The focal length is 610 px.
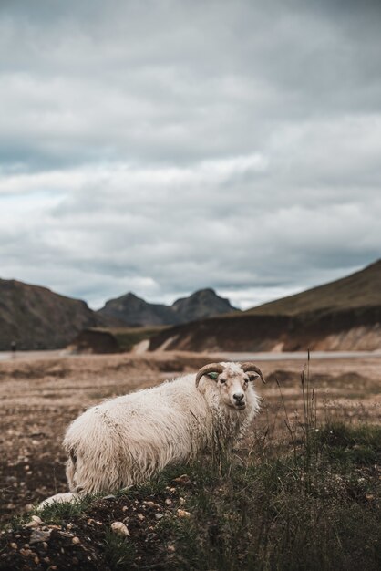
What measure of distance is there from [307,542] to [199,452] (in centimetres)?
303

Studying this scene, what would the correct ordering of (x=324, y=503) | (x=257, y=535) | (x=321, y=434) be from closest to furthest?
(x=257, y=535) < (x=324, y=503) < (x=321, y=434)

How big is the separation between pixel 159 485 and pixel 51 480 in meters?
5.78

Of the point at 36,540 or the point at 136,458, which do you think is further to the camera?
the point at 136,458

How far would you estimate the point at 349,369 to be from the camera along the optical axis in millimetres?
40125

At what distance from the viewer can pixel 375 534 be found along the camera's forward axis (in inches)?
230

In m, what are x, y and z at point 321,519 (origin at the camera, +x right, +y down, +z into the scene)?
(1.29, 2.30, 6.05)

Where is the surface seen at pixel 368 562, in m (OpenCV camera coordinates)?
(1.59, 2.47, 5.49)

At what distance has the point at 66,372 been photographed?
131ft

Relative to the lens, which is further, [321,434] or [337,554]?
[321,434]

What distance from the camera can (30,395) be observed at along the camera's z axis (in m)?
29.4

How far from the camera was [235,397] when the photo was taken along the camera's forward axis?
31.7 feet

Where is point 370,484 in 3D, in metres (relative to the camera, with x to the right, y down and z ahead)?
(2.20, 2.44, 7.52)

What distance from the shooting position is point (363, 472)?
8.27 meters

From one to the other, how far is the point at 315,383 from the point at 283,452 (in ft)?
74.4

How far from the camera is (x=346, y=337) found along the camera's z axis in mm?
78562

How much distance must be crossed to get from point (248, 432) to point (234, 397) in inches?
24.9

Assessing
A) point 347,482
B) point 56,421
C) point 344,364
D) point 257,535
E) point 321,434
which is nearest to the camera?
point 257,535

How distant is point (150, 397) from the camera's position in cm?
988

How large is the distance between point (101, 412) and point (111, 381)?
27365mm

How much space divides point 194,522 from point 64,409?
18807mm

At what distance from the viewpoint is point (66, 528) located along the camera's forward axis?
5832 millimetres

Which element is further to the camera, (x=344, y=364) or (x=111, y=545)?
(x=344, y=364)
